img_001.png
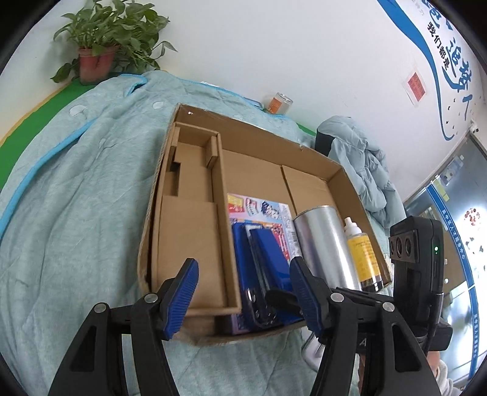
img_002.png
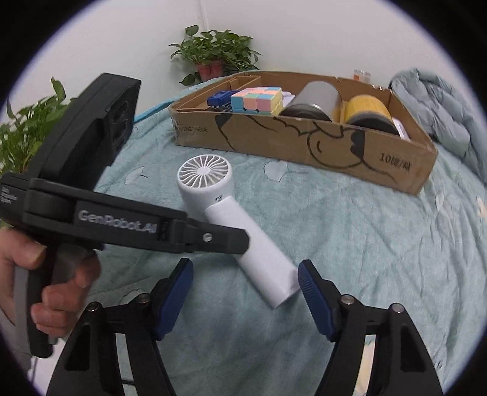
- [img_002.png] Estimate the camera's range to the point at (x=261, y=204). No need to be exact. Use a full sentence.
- From where the picture was taken, the point at (x=261, y=204) is about 20 cm away.
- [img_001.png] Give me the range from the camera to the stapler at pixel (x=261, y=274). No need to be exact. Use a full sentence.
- The distance between the lens and the stapler at pixel (x=261, y=274) is 21 cm.
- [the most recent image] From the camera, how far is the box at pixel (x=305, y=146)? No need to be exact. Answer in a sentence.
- The distance between the camera and the box at pixel (x=305, y=146) comes out to 21 cm.
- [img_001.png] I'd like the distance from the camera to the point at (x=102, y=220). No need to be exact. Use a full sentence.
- From the lens, the point at (x=102, y=220) is about 22 cm away.
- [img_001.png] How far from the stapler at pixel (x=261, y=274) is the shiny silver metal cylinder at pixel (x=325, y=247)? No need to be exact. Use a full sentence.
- Measured point to point, the shiny silver metal cylinder at pixel (x=325, y=247) and the stapler at pixel (x=261, y=274) are 14 cm apart.
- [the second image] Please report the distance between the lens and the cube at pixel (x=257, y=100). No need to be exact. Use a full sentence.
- The depth at the cube at pixel (x=257, y=100) is 20 cm.
